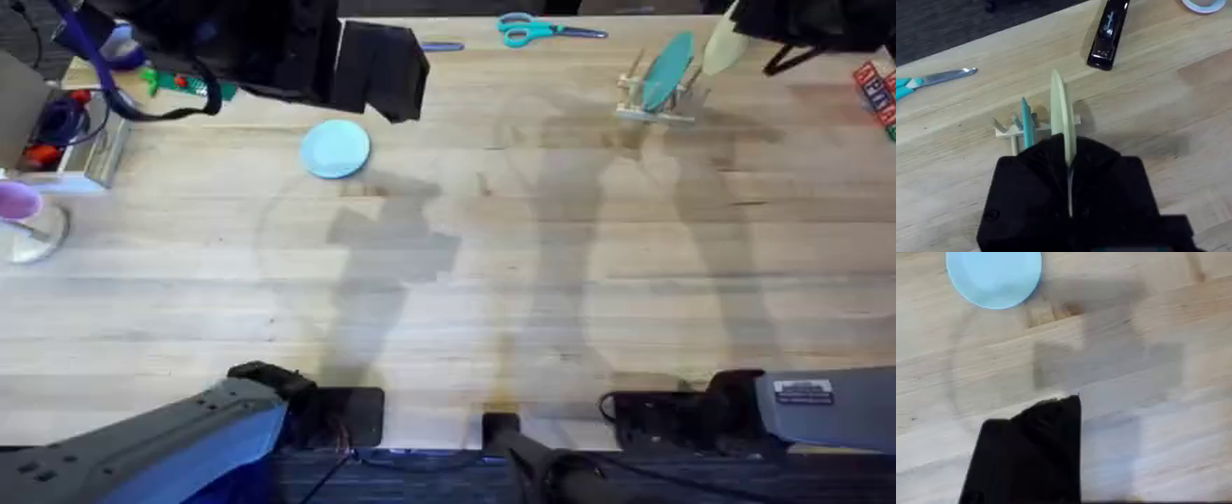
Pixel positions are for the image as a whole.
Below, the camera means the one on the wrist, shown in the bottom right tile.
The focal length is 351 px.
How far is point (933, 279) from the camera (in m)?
0.435
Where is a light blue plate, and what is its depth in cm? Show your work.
Position in the image: (994, 259)
Endpoints: (945, 260), (1042, 260)
Size in pixels = 1042 − 945 = 97 px
Real size ≈ 11.6 cm
Depth = focal length × real size / size in pixels = 351 × 11.6 / 97 = 42.0 cm
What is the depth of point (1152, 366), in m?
0.469
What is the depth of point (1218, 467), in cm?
49.8
